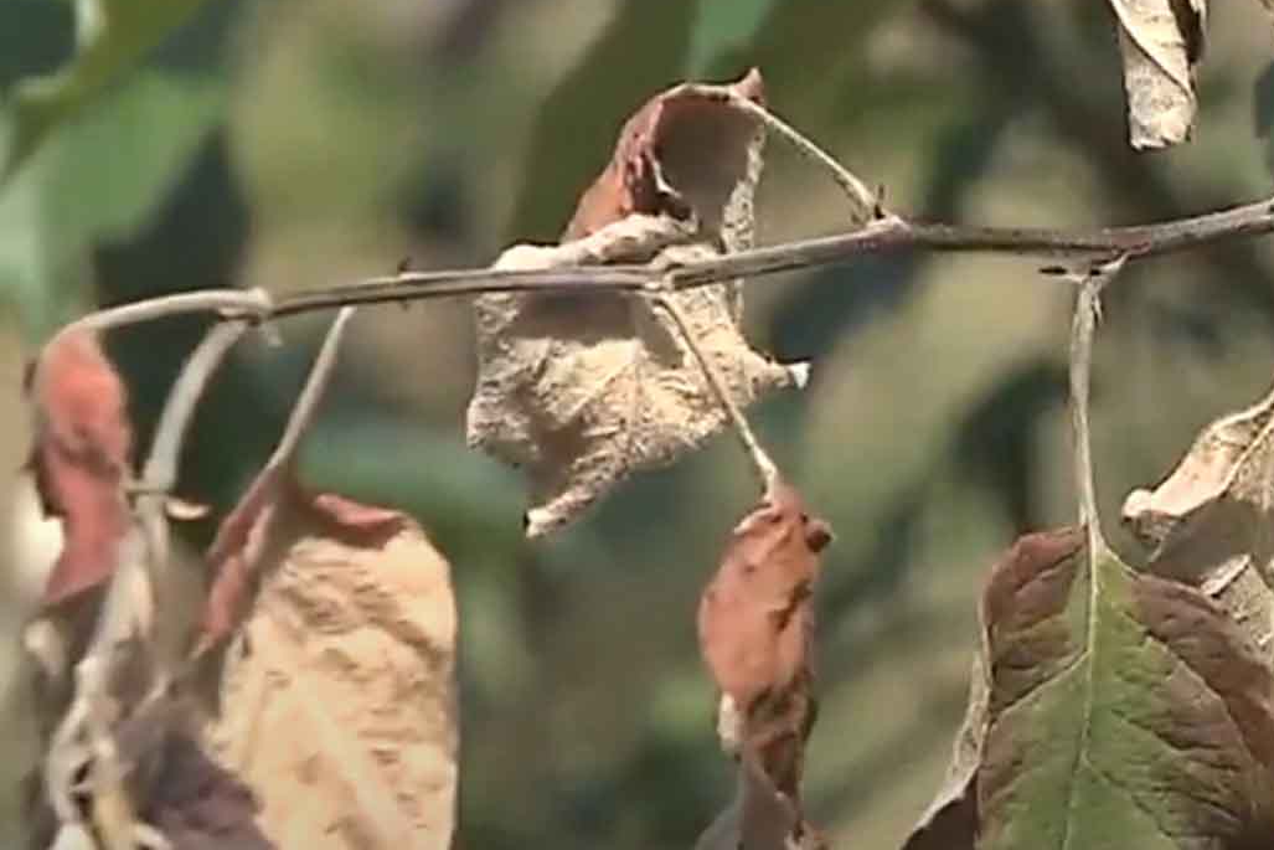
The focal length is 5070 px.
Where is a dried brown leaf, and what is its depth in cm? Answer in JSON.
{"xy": [618, 343], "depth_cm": 54.5}
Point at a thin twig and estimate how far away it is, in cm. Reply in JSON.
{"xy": [861, 241], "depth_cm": 52.3}
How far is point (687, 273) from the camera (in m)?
0.535
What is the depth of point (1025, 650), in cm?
53.6
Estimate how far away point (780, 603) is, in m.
0.545
